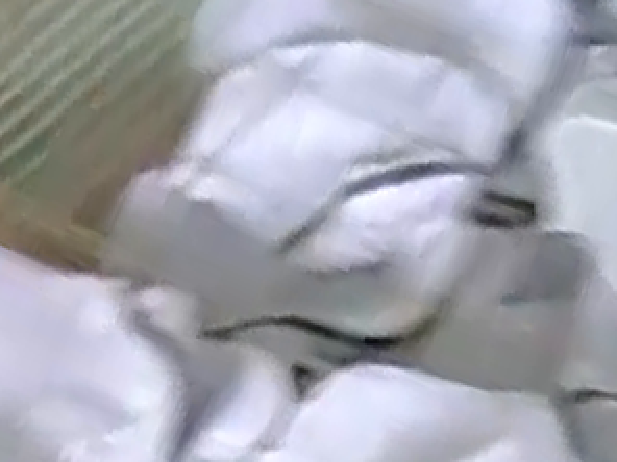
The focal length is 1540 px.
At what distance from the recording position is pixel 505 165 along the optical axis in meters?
1.14

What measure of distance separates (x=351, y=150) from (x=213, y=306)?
0.16m

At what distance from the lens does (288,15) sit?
129.2 centimetres

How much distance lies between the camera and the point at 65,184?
1.31 m

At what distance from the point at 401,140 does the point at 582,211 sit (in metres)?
0.17

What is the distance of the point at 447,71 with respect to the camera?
3.788 ft

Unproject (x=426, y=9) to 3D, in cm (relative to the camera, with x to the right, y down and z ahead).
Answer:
(9.3, -17.5, 121.2)

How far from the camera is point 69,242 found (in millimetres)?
1333

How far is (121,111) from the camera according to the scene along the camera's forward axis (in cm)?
131.7

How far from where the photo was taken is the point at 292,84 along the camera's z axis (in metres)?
1.15

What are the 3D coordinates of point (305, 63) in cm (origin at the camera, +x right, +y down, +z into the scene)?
(-0.2, -12.5, 115.6)

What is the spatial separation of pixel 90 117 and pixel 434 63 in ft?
1.00

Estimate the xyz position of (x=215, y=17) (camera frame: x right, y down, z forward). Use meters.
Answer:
(-0.077, -0.180, 1.319)

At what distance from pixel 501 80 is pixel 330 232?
179 mm

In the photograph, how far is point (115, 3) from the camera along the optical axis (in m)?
1.25

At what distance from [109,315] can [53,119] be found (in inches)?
8.75

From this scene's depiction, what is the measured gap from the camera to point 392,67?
1.15 meters
